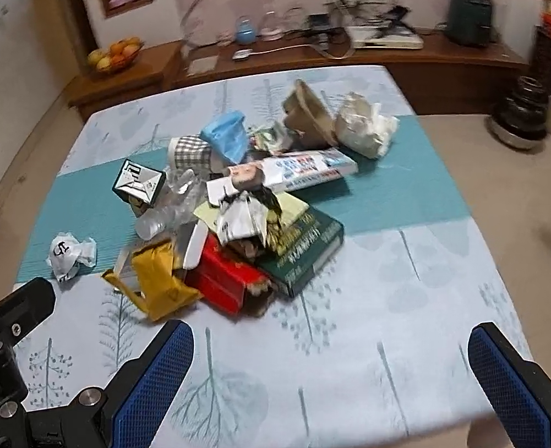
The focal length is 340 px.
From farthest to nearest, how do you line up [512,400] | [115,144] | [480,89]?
[480,89], [115,144], [512,400]

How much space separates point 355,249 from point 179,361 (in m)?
0.29

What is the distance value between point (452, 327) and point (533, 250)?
1.17 m

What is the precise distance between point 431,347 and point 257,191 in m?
0.23

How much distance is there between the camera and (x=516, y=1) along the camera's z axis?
1.43 metres

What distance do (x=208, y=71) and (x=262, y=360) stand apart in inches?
57.24

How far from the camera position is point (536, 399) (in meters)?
0.06

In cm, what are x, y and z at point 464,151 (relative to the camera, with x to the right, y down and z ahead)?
(94.3, -37.9, 148.6)

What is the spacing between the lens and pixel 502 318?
11.24 inches

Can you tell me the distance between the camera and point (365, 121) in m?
0.41

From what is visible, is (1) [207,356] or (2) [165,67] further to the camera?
(2) [165,67]

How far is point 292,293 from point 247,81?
498 mm

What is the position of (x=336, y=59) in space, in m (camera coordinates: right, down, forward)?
(0.257, -0.763, 1.406)

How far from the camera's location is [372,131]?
413 millimetres

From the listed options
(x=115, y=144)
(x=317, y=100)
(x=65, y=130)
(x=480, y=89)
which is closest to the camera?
(x=317, y=100)

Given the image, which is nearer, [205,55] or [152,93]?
[152,93]

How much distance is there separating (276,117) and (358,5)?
60.89 inches

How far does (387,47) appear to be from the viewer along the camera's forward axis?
1.44 metres

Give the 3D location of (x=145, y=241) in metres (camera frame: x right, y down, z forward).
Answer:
(-0.162, 0.020, 0.395)

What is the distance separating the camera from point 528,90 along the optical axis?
4.353ft

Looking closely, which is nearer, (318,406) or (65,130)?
(318,406)

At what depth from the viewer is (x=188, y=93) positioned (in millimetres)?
661

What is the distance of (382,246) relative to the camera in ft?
1.20
